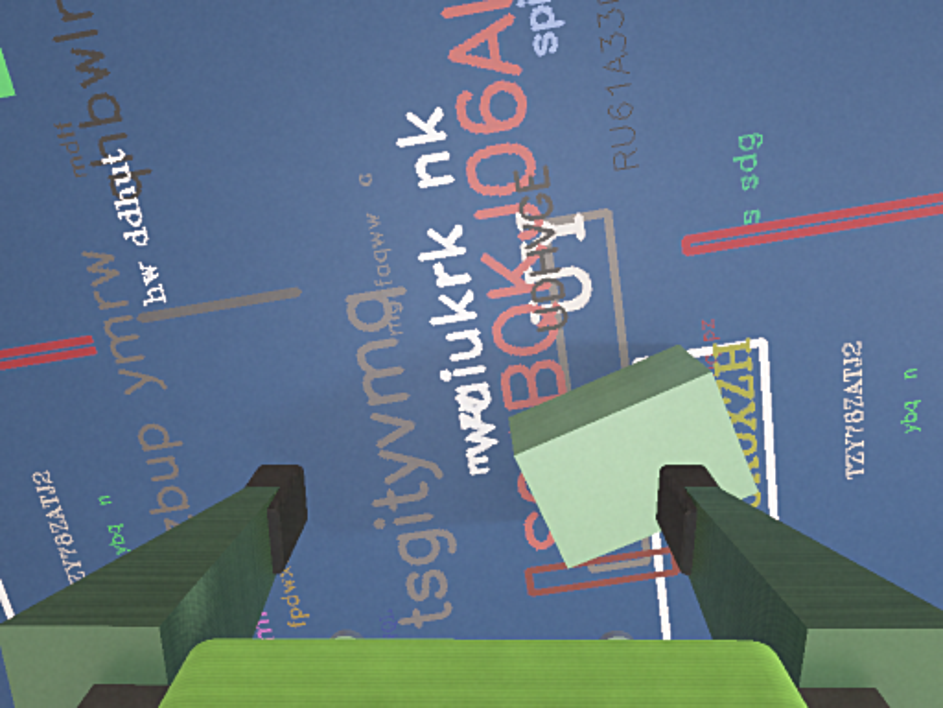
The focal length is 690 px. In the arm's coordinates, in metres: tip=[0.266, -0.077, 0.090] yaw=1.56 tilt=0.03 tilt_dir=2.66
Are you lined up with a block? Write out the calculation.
Block: at (621, 450)
Going straight down, the gripper lands at: (476, 356)
Gap right in the image ≈ 0.052 m
Gap up in the image ≈ -0.025 m
Image right, in the arm's axes = (cos(yaw), sin(yaw)) = (cos(1.56), sin(1.56)) = (0.011, 1.000)
Image up, in the arm's axes = (-sin(yaw), cos(yaw)) = (-1.000, 0.011)
Move = gap right * image right + gap up * image up = 0.052 * (0.011, 1.000) + (-0.025) * (-1.000, 0.011) = (0.026, 0.052) m
New position = tip + move = (0.266, -0.077) + (0.026, 0.052) = (0.292, -0.025) m
Distance to move = sqrt(0.026^2 + 0.052^2) = 0.058 m
Lined up (within 0.02 m)? 0.058 >= 0.02, so no
